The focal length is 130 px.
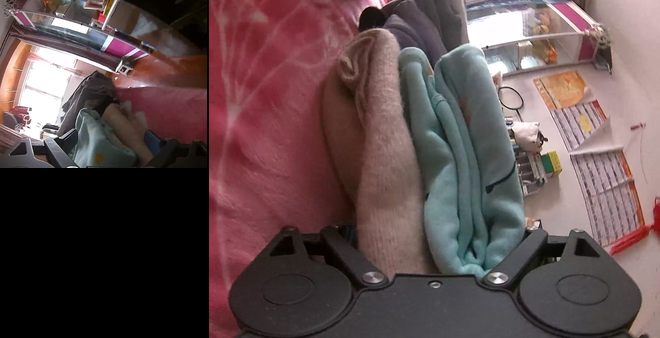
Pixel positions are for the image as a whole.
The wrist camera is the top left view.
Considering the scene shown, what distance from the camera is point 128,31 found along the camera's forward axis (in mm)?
861

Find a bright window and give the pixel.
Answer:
(47, 80)

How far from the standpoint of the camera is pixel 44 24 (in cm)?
175.3

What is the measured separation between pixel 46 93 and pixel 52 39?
1.833m

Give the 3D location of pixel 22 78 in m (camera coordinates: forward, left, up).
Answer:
(3.170, 2.249, 0.211)

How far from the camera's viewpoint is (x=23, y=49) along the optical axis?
109.92 inches

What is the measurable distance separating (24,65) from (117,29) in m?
3.252

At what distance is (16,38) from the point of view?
2.038 meters

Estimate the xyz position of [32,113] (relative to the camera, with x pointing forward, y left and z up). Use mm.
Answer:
(3179, 1972, -743)

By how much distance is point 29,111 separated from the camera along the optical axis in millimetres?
3033

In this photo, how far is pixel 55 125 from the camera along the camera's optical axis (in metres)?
3.006

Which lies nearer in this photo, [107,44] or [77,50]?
[107,44]

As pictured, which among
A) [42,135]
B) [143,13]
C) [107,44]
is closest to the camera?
[143,13]

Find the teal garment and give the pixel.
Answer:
(93,140)

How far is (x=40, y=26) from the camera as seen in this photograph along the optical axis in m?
1.745

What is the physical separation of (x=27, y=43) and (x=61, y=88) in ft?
5.470

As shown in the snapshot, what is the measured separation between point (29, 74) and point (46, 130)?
1629 millimetres

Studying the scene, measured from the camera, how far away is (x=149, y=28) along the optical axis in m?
0.694

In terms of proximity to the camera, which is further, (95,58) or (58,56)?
(58,56)
